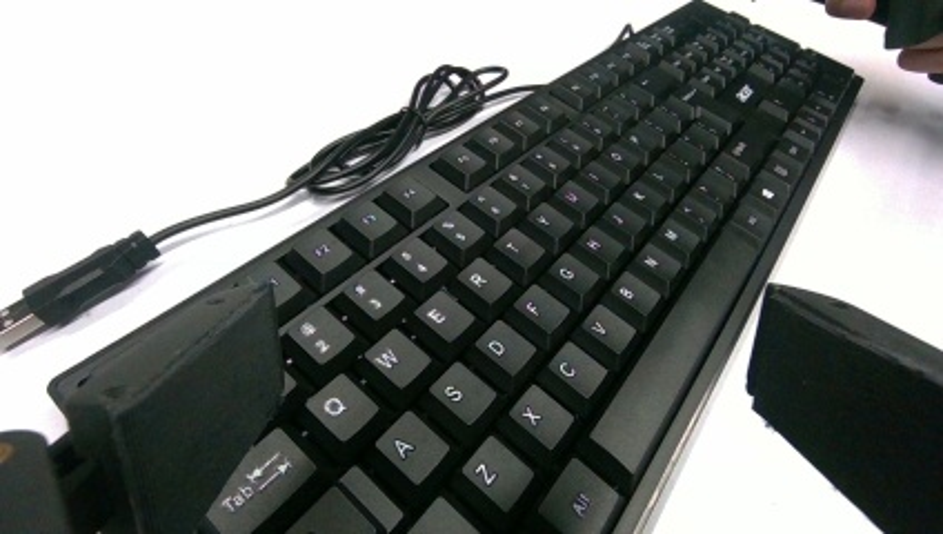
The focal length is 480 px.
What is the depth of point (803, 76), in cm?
30.0
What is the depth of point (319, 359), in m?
0.12
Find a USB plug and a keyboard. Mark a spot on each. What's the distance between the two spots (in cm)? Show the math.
USB plug: at (67, 292), depth ≈ 13.7 cm
Keyboard: at (514, 297), depth ≈ 15.4 cm
Difference across the image ≈ 12.9 cm
Depth difference = 15.4 − 13.7 = 1.7 cm
Total distance = √(difference across the image² + depth difference²) = √(12.9² + 1.7²) = 13.0 cm
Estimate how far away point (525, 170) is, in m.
0.19
